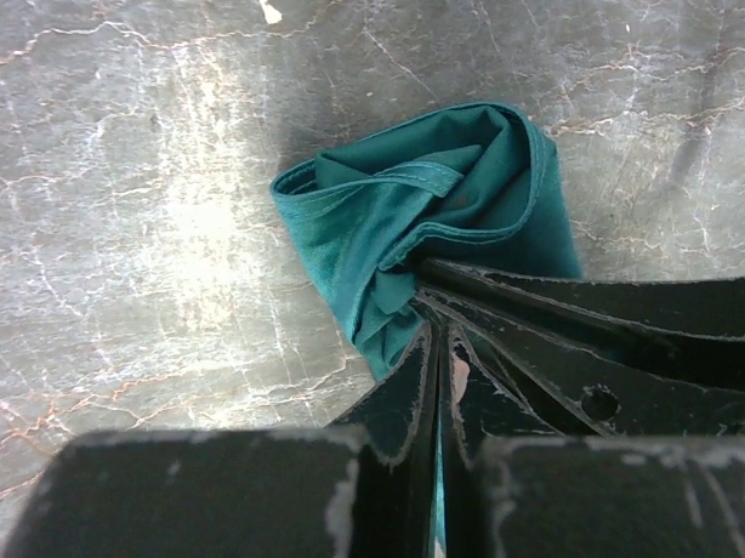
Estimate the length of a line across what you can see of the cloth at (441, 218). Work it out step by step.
True span: about 9.1 cm
Endpoints: (314, 284), (557, 158)
Span in the image = sqrt((557 - 314)^2 + (284 - 158)^2) = 274 px
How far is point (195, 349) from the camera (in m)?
0.185
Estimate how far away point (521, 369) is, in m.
0.137
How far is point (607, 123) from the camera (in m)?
0.190
